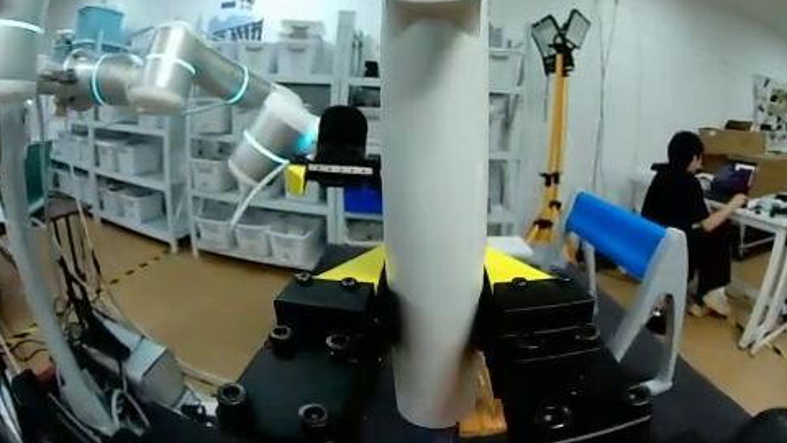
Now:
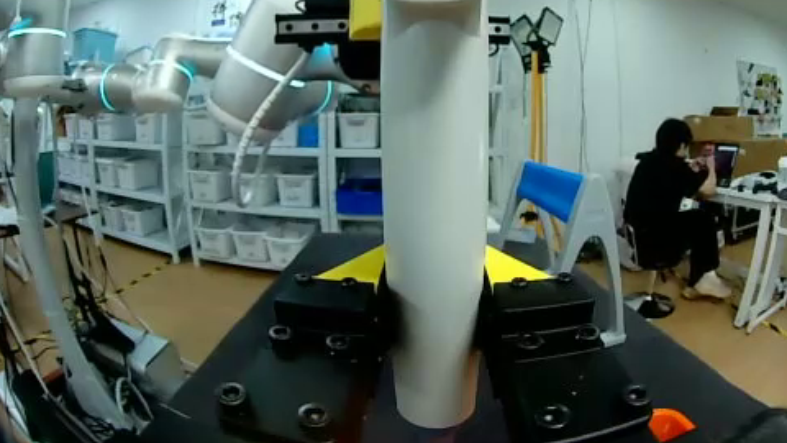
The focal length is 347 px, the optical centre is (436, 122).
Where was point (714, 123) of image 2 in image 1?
[727, 137]
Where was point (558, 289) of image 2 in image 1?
on the gripper
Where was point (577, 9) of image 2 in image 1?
[601, 12]
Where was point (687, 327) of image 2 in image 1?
[692, 344]
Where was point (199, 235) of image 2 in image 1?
[199, 225]
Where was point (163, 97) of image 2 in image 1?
[158, 97]
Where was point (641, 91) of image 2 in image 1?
[660, 100]
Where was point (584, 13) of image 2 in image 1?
[608, 18]
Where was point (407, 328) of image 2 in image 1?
on the gripper
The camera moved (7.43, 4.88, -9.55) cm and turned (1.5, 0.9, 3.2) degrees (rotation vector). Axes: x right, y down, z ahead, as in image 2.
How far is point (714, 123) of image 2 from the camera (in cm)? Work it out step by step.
In image 1: (727, 137)
Lens distortion: too large to triangulate
Estimated depth ≈ 262.0 cm
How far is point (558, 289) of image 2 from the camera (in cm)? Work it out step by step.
In image 1: it moves with the camera, so can't triangulate
Estimated depth ≈ 7.1 cm
